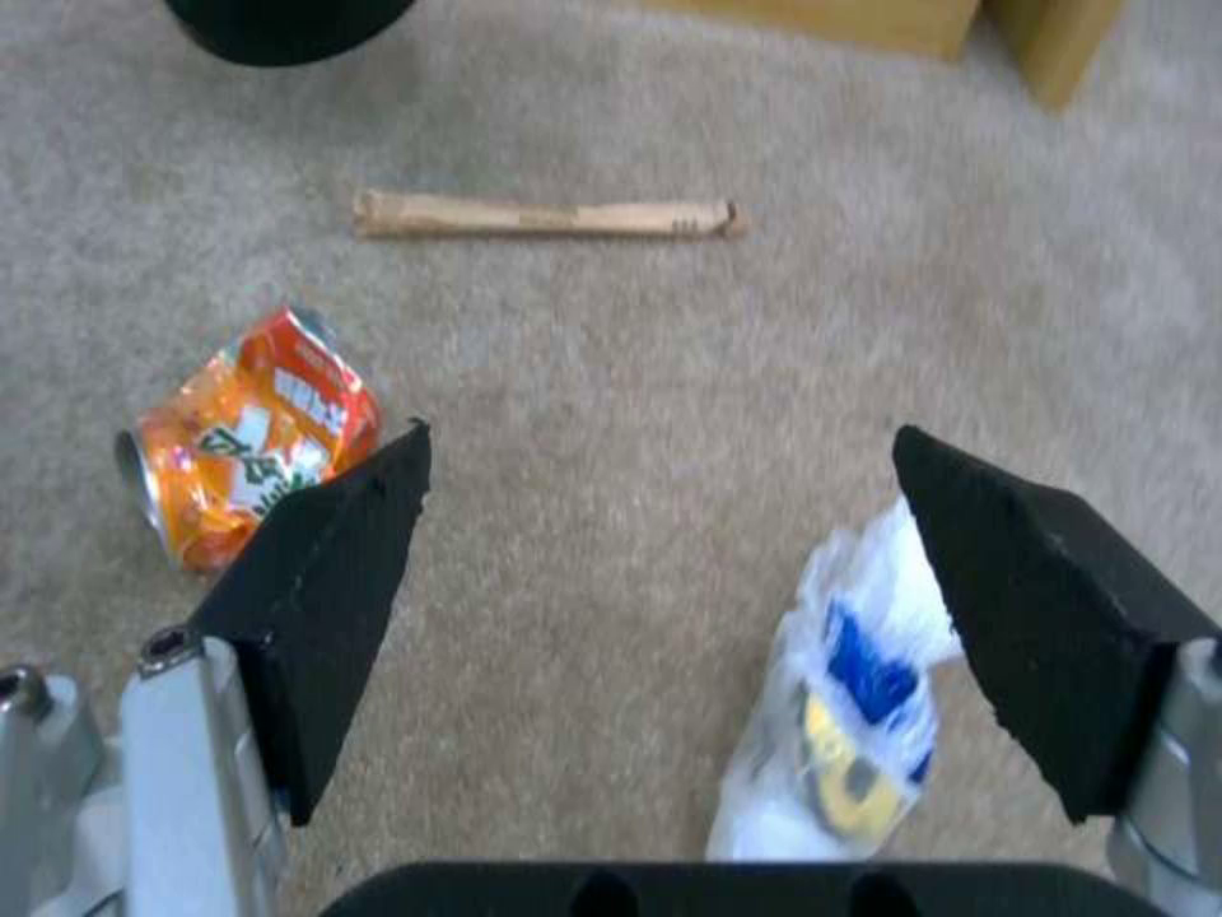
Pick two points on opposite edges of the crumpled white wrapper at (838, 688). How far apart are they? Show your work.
True size: about 7.4 cm
Opposite edges: (768, 663), (937, 725)
Size in the image = sqrt((937 - 768)^2 + (725 - 663)^2) = 180 px
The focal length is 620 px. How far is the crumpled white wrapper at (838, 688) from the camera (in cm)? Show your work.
Depth = focal length * true size / size in the image = 620 * 7.4 / 180 = 25.5 cm
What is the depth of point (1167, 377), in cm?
45.5
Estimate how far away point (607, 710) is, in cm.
29.4
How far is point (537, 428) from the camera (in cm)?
35.7
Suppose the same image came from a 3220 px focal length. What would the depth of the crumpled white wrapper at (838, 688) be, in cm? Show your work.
Depth = focal length * true size / size in the image = 3220 * 7.4 / 180 = 132.4 cm
